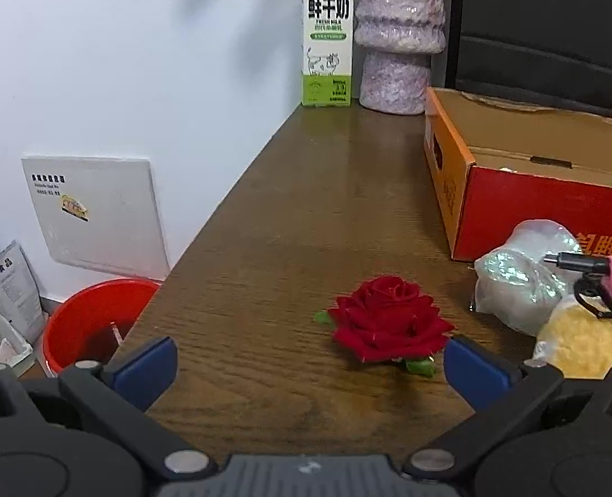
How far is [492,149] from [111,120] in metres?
0.77

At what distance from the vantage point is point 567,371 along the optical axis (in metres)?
0.15

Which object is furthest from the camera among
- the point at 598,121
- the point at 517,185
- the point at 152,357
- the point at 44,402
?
the point at 598,121

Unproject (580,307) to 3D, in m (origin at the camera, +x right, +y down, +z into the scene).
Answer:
(0.125, 0.028, 0.161)

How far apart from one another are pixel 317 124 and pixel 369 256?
30.1cm

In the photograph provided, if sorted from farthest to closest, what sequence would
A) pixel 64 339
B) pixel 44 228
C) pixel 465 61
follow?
1. pixel 44 228
2. pixel 64 339
3. pixel 465 61

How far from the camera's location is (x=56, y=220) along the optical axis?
1.02 metres

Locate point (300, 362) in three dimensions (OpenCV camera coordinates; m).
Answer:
(-0.003, 0.059, 0.214)

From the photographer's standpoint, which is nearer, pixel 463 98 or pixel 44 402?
pixel 44 402

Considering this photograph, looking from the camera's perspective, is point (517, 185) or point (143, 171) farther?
point (143, 171)

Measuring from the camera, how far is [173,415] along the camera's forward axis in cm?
18.4

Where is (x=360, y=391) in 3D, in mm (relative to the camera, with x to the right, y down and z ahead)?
(27, 70, 197)

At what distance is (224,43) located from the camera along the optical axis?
27.28 inches

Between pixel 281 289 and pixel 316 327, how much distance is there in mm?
40

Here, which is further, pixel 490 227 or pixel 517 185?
pixel 490 227

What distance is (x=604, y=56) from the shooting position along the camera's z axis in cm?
45.2

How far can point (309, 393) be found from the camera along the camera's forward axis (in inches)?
7.75

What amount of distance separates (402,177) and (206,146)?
52.7cm

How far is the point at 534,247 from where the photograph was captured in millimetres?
202

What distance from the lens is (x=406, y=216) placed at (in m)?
0.34

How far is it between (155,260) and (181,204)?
0.20 metres

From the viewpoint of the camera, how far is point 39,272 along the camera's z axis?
1.18 metres

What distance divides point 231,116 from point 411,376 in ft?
2.23
